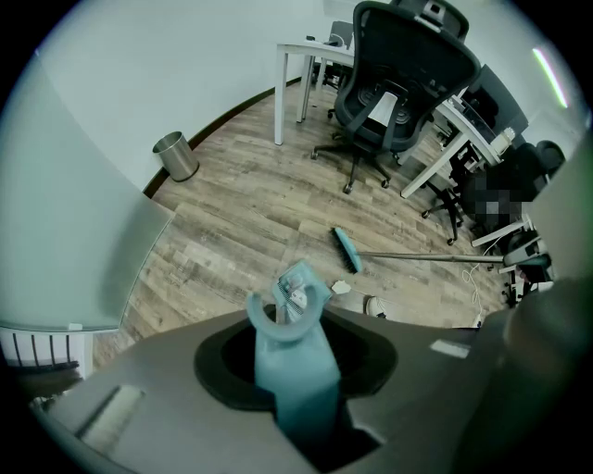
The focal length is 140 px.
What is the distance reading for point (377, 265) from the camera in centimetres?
75.7

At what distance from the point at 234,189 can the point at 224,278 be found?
556mm

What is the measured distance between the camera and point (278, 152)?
1.000 m

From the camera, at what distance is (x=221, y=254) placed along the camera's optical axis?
2.260 ft

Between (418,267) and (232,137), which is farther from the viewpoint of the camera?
(232,137)

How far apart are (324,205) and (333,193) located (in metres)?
0.119

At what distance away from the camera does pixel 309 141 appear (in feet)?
3.593

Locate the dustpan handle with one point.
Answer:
(283, 347)

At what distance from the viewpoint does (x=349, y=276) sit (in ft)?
2.358

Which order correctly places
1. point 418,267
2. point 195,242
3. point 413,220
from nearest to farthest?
point 195,242 → point 418,267 → point 413,220

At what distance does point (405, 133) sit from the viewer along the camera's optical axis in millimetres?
524

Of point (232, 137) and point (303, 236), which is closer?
point (303, 236)

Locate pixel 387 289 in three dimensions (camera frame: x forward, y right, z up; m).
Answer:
(0.709, 0.543, -0.315)

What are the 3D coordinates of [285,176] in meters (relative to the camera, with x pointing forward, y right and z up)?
(0.913, -0.071, 0.415)

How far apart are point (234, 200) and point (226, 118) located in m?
1.118

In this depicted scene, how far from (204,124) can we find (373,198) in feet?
5.244

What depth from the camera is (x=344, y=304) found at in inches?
26.11

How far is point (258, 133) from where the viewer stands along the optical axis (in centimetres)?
107.5
